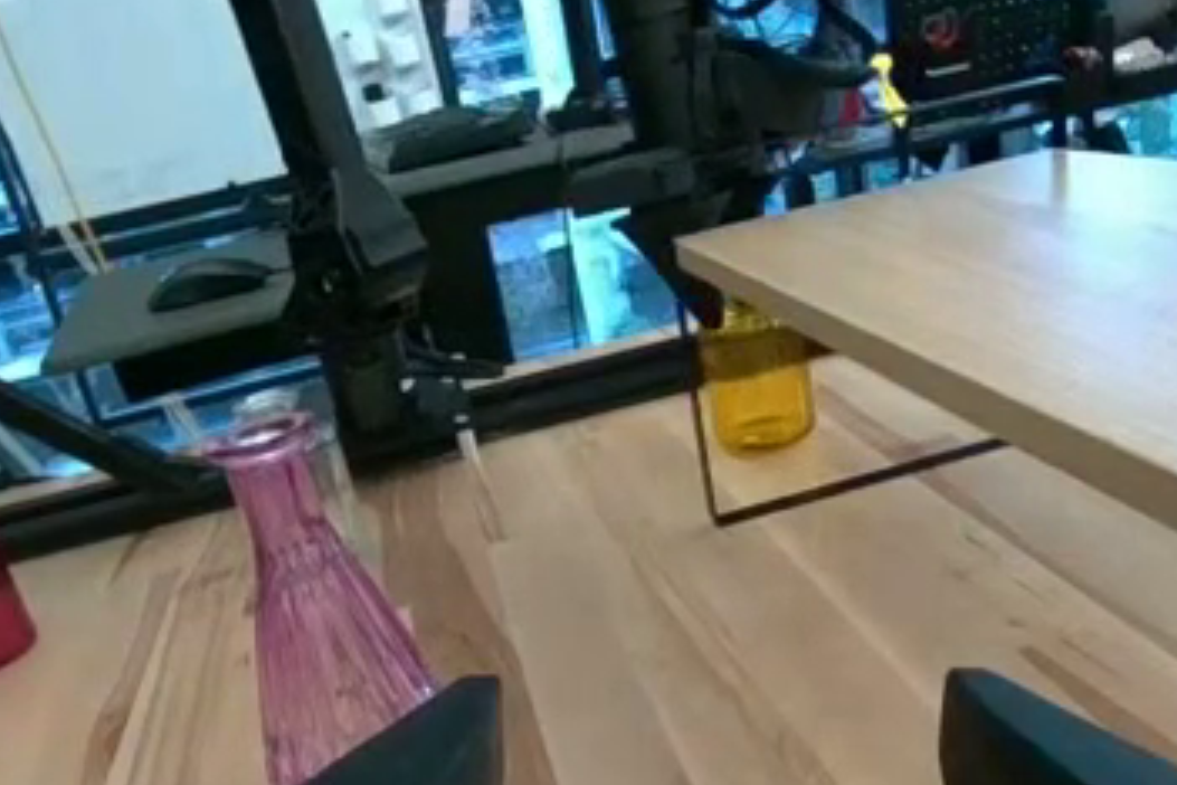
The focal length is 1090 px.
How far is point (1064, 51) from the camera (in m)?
2.378
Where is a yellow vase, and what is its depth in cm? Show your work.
Location: (756, 367)
Edges: (708, 383), (804, 369)
Apparent size = sqrt((804 - 708)**2 + (383 - 369)**2) = 97 px
Actual size ~ 5.5 cm
Distance = focal length * actual size / apparent size = 1090 * 5.5 / 97 = 61.8 cm
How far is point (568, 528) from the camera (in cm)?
59.4
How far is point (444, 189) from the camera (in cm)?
108.5
